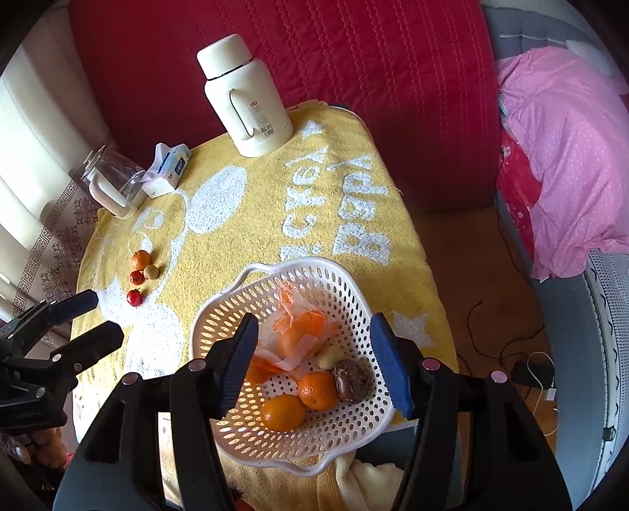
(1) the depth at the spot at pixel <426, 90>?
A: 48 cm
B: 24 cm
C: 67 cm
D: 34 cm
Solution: C: 67 cm
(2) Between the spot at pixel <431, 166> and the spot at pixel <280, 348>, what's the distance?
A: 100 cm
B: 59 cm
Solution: A: 100 cm
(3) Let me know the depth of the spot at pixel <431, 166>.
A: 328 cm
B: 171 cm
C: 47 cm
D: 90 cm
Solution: D: 90 cm
